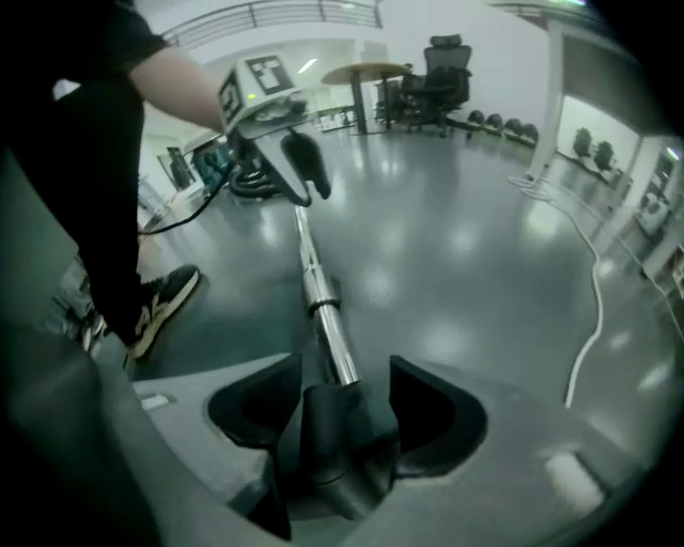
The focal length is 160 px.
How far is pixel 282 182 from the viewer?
16.8cm

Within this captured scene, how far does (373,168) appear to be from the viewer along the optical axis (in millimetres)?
583

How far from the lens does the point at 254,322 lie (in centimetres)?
24.2

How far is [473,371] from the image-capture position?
143mm

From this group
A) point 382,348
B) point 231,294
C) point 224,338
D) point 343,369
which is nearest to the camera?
point 343,369

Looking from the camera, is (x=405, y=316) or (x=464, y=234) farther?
(x=464, y=234)

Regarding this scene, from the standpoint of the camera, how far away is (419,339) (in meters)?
0.183

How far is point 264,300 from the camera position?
0.265 meters

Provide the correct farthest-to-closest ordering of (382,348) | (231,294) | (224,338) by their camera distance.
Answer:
(231,294) → (224,338) → (382,348)

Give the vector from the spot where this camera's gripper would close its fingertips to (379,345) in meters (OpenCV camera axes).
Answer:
(0.051, 0.037, 0.081)

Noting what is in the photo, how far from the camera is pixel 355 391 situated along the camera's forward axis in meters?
0.158

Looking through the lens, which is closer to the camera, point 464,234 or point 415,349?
point 415,349

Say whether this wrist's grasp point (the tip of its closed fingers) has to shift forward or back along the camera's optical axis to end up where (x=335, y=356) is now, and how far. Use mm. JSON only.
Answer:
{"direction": "forward", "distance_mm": 55}

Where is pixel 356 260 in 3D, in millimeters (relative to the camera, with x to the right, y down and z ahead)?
(22, -23, 281)

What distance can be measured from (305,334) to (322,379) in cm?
6.5

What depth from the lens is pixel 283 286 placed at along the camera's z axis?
0.276m

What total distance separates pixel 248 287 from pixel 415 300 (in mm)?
300

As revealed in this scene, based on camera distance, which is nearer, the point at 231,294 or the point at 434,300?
the point at 434,300

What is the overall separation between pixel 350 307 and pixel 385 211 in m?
0.251

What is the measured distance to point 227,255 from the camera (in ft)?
1.256

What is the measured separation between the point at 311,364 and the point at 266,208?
525 mm

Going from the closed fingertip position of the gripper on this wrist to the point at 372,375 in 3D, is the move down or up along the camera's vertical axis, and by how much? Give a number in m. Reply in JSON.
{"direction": "down", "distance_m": 0.066}

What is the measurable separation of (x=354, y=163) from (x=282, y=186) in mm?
653

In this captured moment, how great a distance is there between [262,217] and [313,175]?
340mm

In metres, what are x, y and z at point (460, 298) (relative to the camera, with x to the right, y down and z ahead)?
(0.167, 0.037, 0.202)

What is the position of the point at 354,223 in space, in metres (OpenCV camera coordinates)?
(0.022, -0.109, 0.347)

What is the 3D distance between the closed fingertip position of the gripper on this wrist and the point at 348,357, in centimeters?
6.9
